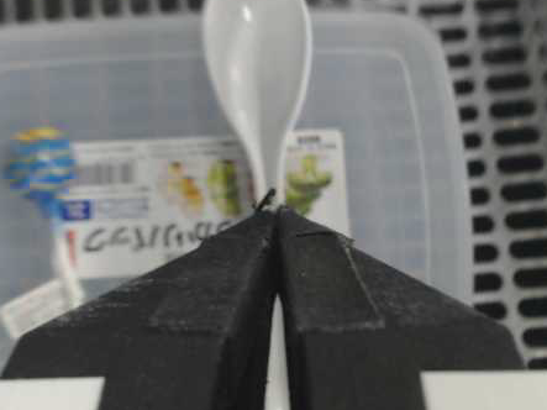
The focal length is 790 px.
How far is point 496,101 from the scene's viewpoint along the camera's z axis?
1.309 ft

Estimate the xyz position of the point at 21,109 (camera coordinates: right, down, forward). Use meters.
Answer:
(-0.101, -0.038, 0.317)

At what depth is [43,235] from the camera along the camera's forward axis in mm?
306

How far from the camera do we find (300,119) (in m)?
0.317

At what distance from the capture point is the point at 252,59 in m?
0.292

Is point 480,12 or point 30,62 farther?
point 480,12

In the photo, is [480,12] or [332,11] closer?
[332,11]

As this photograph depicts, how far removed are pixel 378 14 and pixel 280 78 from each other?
0.067 m

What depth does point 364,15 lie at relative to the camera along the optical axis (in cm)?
32.6

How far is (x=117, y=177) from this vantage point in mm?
311

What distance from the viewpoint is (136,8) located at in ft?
1.319

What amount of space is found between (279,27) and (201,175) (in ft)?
0.215

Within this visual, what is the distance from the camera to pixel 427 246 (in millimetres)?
308

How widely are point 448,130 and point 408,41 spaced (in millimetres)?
41

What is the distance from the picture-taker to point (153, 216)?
0.308 m

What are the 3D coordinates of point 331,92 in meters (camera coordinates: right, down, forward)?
(0.024, -0.046, 0.319)

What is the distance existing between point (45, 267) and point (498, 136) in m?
0.233

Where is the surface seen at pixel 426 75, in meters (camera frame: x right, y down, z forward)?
(0.063, -0.053, 0.320)

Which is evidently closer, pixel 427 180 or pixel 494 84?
pixel 427 180

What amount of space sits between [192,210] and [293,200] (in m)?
0.040
